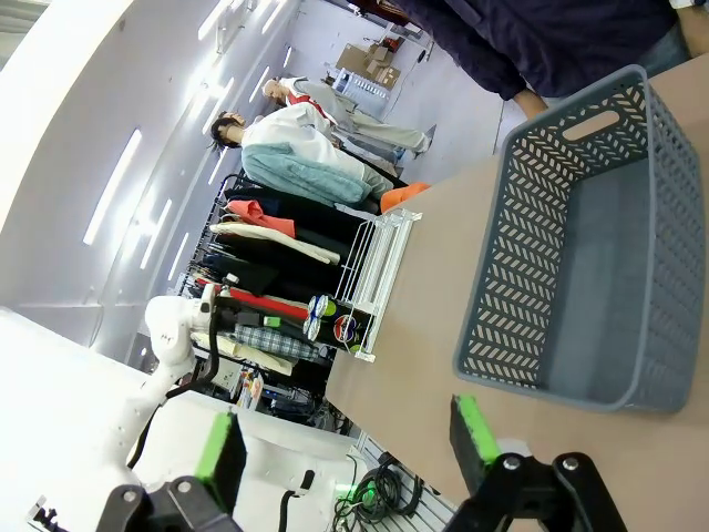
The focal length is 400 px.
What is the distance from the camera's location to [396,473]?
866mm

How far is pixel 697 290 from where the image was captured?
0.268 meters
